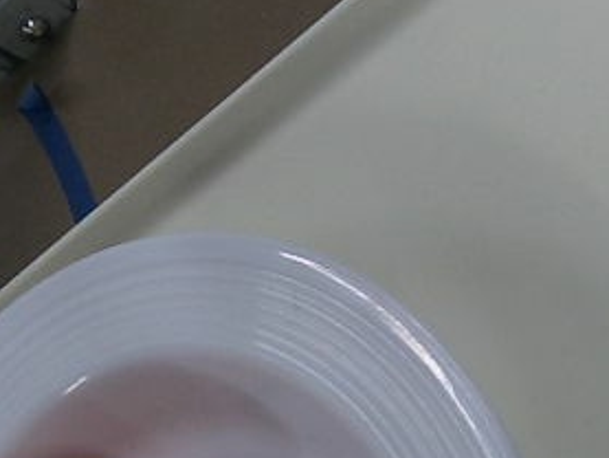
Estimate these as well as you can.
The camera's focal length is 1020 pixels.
How far away does pixel (x=240, y=104) sit from the point where this was shot?
A) 40.5in B) 74.6in C) 22.0in D) 11.9in
D
How far away from the viewer does pixel (x=511, y=16) sit?
A) 10.7in B) 5.0in
A
Compare the depth of pixel (x=300, y=201) and pixel (x=605, y=117). Which is farther?
A) pixel (x=605, y=117) B) pixel (x=300, y=201)
B
Camera-to-pixel (x=14, y=203) range?
A) 23.9in B) 14.2in C) 8.4in
B
